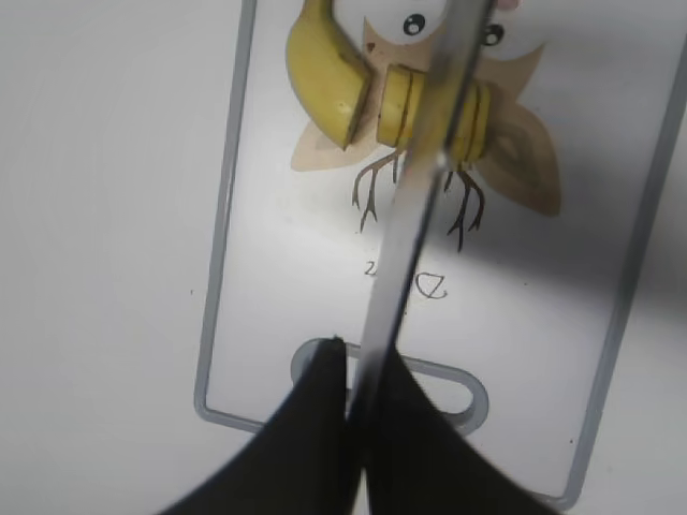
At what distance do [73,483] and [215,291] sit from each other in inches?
6.82

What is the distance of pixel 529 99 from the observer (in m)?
0.26

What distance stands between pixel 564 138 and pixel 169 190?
8.31 inches

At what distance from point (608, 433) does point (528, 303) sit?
0.281 ft

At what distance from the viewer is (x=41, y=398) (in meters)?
0.34

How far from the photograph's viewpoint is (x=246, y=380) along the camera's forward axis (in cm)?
30.9

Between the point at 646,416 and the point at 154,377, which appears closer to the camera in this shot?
the point at 646,416

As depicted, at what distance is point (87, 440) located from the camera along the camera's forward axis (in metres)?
0.34

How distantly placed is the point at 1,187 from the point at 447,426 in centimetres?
32.6

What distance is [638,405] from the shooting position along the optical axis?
28.0 centimetres

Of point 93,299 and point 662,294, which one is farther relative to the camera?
point 93,299

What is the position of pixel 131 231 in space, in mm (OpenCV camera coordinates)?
(-125, -6, 307)

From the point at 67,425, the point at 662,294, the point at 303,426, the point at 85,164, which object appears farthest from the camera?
the point at 67,425

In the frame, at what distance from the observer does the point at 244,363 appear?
307 millimetres

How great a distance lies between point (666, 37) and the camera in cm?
24.6

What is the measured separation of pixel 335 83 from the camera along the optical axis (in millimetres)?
239

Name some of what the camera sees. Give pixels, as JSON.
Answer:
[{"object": "blade", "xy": [414, 224]}]

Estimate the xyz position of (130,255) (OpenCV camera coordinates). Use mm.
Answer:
(-127, 8, 310)
